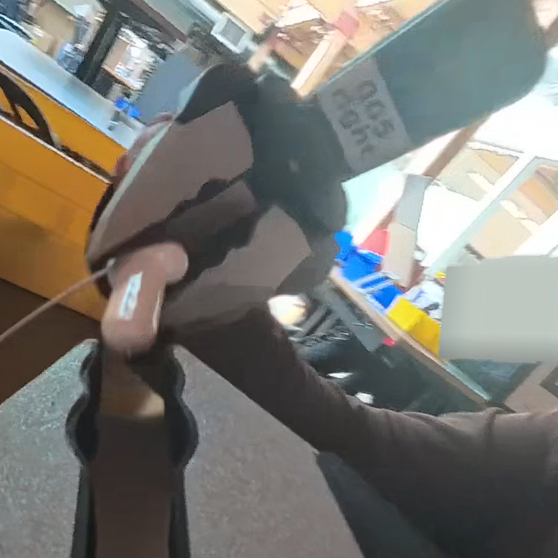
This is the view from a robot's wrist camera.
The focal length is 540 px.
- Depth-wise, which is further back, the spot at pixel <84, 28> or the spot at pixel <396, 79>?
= spot at pixel <84, 28>
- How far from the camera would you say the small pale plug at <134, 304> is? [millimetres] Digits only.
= 141
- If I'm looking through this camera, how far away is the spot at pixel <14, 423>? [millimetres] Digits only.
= 89
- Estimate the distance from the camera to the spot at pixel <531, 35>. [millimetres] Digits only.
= 231
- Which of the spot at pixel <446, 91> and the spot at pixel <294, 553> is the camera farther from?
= spot at pixel <446, 91>
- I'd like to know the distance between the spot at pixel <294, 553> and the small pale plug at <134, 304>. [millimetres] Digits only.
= 85
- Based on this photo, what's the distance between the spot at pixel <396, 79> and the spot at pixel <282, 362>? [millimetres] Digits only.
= 210
